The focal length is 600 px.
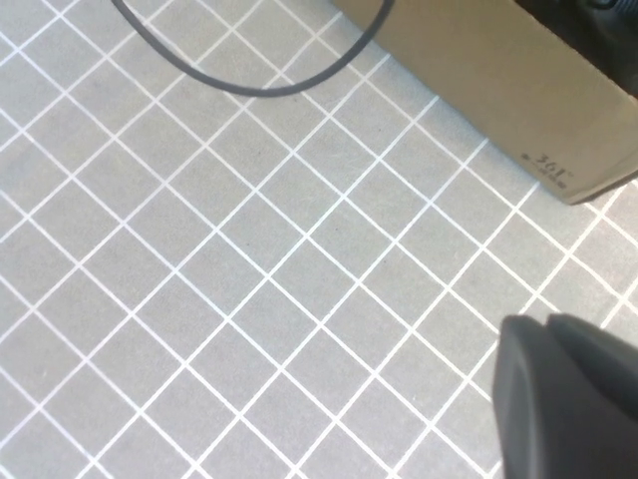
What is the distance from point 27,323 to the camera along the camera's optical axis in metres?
0.384

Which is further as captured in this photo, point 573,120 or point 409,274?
point 409,274

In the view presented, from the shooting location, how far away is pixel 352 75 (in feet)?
1.451

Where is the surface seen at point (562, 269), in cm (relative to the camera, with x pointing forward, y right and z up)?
(42.0, 17.5, -1.7)

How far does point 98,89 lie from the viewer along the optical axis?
424 mm

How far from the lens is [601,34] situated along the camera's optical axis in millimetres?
390

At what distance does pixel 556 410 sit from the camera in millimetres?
83

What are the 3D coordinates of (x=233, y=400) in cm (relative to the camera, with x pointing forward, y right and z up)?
(38.3, -4.9, -9.8)

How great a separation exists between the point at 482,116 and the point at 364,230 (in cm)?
11.4

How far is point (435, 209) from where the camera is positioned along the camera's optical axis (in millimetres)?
423

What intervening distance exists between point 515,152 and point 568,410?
36.8 cm

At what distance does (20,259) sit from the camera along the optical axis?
0.392 m

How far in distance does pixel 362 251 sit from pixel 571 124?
5.95 inches

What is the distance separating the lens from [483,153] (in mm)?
436

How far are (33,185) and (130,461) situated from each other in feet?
0.627

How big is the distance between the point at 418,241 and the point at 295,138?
11.4 centimetres

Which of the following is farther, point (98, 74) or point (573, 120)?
point (98, 74)

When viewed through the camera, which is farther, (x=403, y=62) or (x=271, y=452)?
(x=403, y=62)

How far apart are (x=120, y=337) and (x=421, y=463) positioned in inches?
8.18

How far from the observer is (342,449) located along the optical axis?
381 millimetres

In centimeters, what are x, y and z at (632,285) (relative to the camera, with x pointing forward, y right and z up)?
(42.1, 22.4, -2.8)
